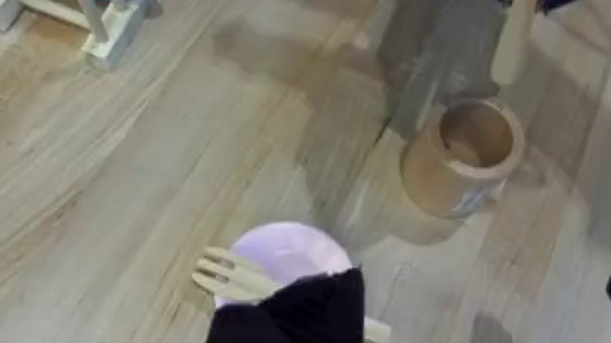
1. Set the gripper width for the tan container seen at (460,173): how wide is it? Roughly is fine. Don't use digits.
Two inches.
2. Tell me the distance from the viewpoint to the small pale wooden fork seen at (230,275). Roughly is fine. Don't use digits.
Eleven inches.
3. How much length does the tan container seen at (460,173) have? Roughly is fine. Don't use digits.
Three inches.
4. Tell me how far into the scene the tan container seen at (460,173) sits, measured from the camera. Roughly is fine. Don't use digits.
Twelve inches.
5. Estimate, in the real 3D scene, the distance from the small pale wooden fork seen at (230,275) to the tan container seen at (460,173). Roughly is fine. Don't use digits.
Five inches.
